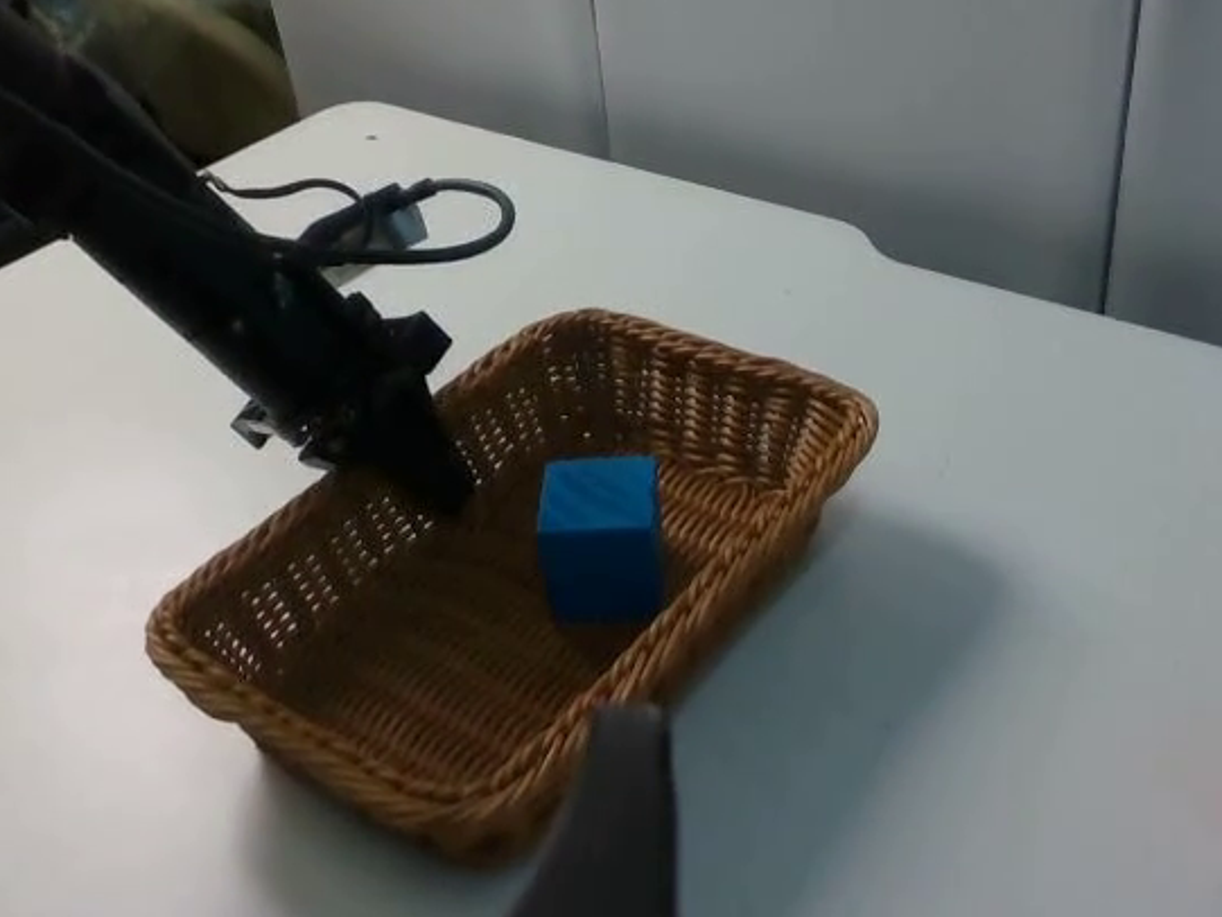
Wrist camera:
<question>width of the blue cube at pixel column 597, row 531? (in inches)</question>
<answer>2.0</answer>
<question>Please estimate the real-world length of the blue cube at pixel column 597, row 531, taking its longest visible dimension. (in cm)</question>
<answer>7.3</answer>
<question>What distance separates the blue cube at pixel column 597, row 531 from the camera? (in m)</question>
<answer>0.581</answer>
